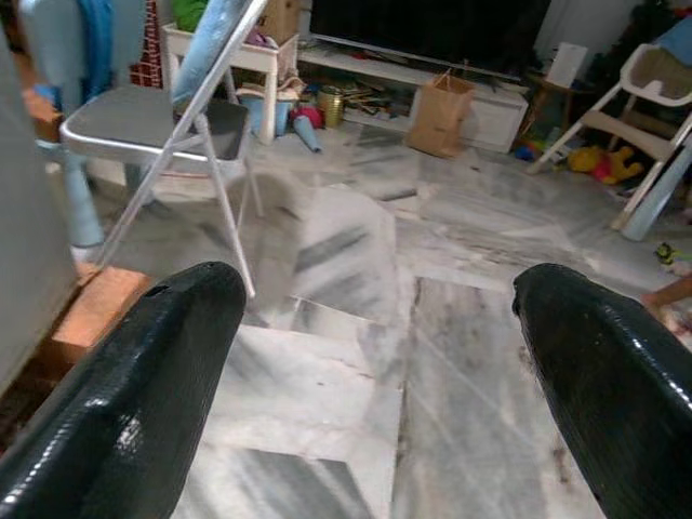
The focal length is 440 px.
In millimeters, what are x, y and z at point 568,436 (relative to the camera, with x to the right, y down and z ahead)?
(42, 34, 82)

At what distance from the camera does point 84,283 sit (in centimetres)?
89.7

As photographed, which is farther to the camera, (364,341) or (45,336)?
(364,341)

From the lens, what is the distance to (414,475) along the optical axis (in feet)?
2.966

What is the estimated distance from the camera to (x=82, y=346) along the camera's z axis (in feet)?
2.610

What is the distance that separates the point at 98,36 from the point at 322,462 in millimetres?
1089

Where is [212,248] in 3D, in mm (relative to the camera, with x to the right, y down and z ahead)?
(-416, -18, 1361)

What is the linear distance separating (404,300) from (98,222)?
3.053 ft

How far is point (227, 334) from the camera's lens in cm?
9.7

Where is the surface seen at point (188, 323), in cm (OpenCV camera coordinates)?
(-2.7, 1.2, 7.4)

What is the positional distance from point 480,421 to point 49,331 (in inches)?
36.44

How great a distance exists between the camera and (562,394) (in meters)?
0.082

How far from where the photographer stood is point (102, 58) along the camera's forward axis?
1069mm

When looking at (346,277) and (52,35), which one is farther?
(346,277)

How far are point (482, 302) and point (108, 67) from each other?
1.231 meters

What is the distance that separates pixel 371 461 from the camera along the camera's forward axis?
91.2 centimetres

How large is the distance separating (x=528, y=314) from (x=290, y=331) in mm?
1088

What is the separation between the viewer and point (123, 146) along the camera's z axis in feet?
3.104

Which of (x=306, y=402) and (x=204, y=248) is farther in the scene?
(x=204, y=248)

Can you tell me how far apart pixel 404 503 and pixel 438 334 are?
477 mm

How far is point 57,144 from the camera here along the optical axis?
1.126 metres
